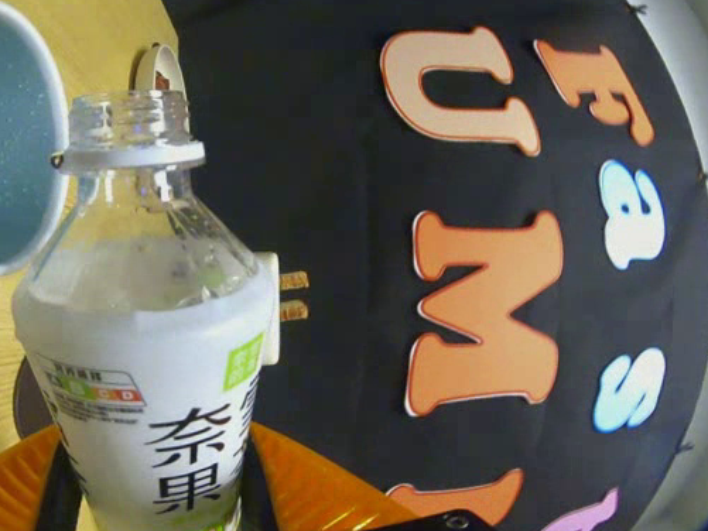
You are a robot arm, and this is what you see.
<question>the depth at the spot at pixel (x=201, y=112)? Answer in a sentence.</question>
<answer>The spot at pixel (x=201, y=112) sits 0.72 m from the camera.</answer>
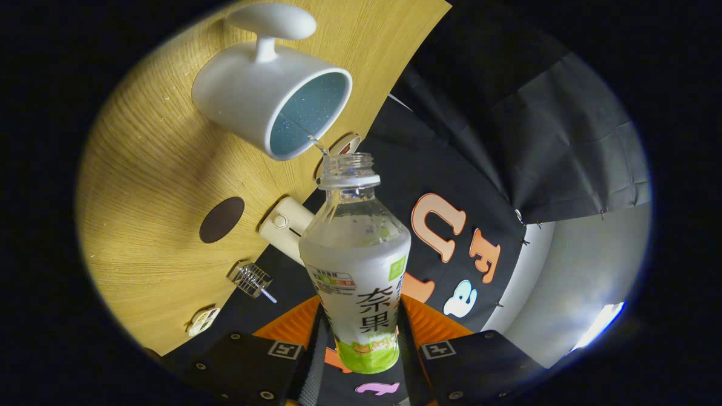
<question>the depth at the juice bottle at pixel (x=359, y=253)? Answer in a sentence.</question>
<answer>The juice bottle at pixel (x=359, y=253) sits 0.08 m from the camera.</answer>
